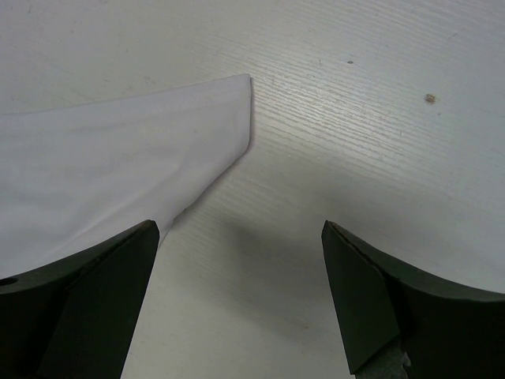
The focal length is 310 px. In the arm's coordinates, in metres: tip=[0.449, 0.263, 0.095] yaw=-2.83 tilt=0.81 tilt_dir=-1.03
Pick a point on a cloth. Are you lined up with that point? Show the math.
Cloth: pixel (90, 170)
Where the gripper would land if lowered straight down: (268, 206)
Gap right in the picture ≈ -0.149 m
Gap up in the picture ≈ 0.024 m
Picture right, in the arm's axes = (cos(yaw), sin(yaw)) = (cos(-2.83), sin(-2.83)) = (-0.952, -0.307)
Picture up, in the arm's axes = (-sin(yaw), cos(yaw)) = (0.307, -0.952)
Move = gap right × picture right + gap up × picture up = -0.149 × (-0.952, -0.307) + 0.024 × (0.307, -0.952) = (0.149, 0.023) m
Goal = tip + move = (0.449, 0.263) + (0.149, 0.023) = (0.598, 0.286) m
Length of the move = √(0.149² + 0.023²) = 0.151 m
Lined up (within 0.02 m)? 0.151 ≥ 0.02, so no
